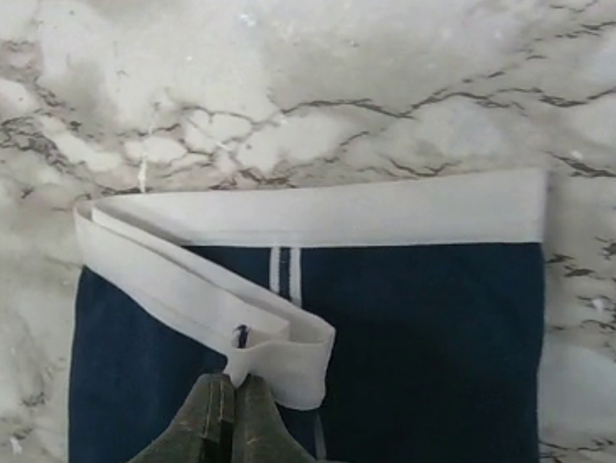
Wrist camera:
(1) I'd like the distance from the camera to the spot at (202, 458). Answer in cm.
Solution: 8.9 centimeters from the camera.
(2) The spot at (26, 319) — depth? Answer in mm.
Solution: I'd estimate 251 millimeters.
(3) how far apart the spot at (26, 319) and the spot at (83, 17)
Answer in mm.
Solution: Straight line: 115 millimeters.
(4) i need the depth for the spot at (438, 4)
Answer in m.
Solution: Around 0.168 meters.
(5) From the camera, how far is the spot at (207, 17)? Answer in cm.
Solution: Its depth is about 19.7 centimeters.
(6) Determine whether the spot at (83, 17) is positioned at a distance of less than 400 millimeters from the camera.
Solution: yep
